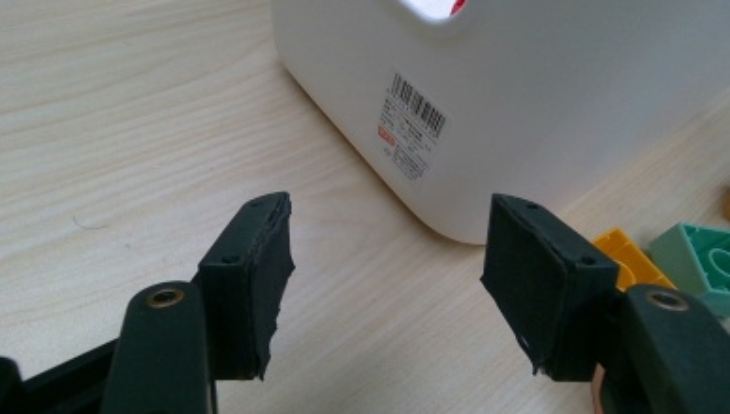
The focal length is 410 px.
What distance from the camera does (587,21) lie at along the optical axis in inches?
3.60

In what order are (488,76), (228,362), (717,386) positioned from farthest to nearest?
(488,76) > (228,362) > (717,386)

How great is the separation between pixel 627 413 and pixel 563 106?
7.5cm

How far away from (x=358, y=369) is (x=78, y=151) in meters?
0.150

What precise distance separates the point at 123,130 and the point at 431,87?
144 mm

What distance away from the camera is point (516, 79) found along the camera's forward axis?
0.105 metres

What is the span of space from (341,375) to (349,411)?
0.011m

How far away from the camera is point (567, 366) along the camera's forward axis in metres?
0.075

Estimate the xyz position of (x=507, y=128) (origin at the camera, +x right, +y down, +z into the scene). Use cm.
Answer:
(4.0, -2.2, 11.6)

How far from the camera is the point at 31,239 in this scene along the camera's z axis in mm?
148

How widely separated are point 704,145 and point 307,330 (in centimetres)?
25.8

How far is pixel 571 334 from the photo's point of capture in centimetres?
7.3

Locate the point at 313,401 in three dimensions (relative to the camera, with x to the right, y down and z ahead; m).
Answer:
(-0.017, 0.064, 0.134)

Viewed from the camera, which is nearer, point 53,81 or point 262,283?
point 262,283

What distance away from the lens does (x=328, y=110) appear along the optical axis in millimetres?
188

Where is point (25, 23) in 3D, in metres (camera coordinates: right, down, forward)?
(-0.183, -0.099, 0.214)

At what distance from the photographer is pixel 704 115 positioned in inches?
10.41

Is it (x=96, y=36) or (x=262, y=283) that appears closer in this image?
(x=262, y=283)

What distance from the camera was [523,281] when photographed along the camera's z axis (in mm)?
85

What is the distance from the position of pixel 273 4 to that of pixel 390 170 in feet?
0.322

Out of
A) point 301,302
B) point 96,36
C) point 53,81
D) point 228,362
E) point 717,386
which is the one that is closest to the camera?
point 717,386

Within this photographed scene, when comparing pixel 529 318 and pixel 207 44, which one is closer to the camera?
pixel 529 318

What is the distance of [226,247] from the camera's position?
7.6 centimetres
